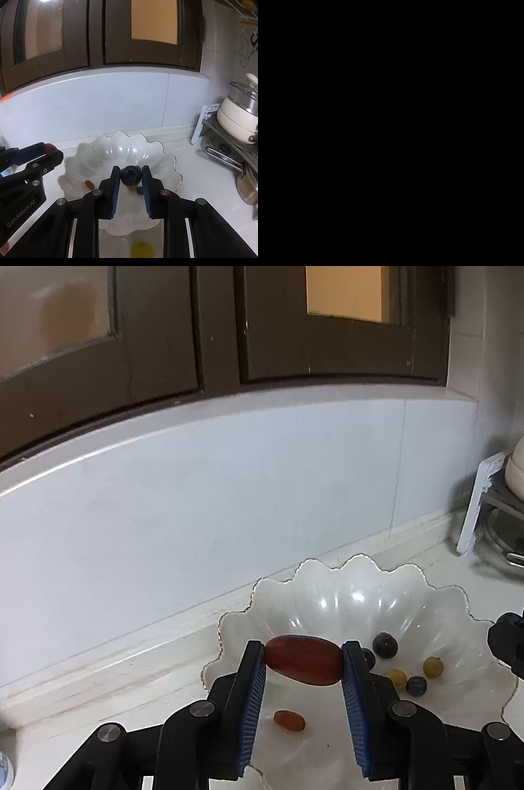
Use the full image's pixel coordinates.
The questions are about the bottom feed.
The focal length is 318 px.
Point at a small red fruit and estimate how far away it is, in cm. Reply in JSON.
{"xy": [290, 719], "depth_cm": 26.7}
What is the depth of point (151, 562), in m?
0.271
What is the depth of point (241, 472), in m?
0.274
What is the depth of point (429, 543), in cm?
49.5
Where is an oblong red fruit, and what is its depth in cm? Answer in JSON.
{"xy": [304, 661], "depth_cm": 11.4}
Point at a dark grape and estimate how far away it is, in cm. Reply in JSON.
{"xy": [384, 646], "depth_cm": 32.2}
